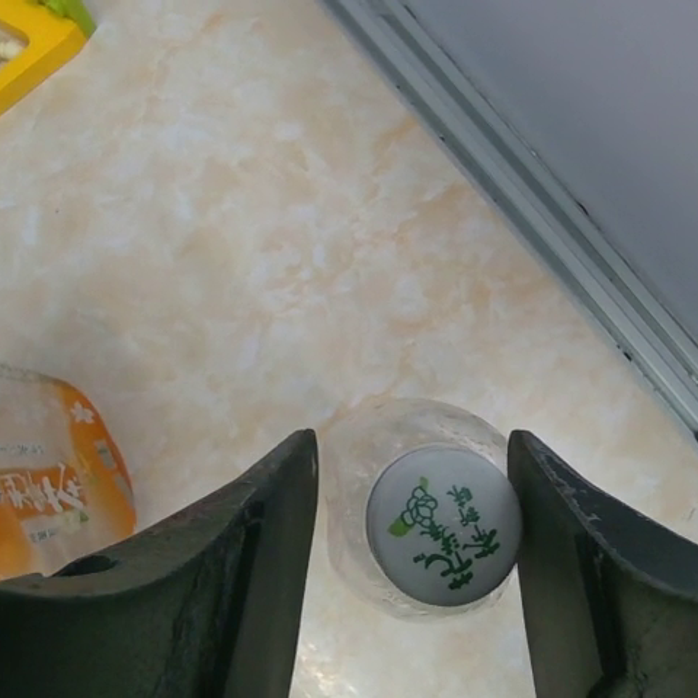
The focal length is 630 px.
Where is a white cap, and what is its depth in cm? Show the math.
Location: (444, 522)
Edge pixels: (444, 447), (444, 605)
Size in the image = 605 - 447 = 158 px
Actual size ≈ 2.8 cm
Depth = focal length × actual size / size in the image = 630 × 2.8 / 158 = 11.2 cm
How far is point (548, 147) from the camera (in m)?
0.396
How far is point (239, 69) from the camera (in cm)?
37.9
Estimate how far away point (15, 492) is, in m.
0.221
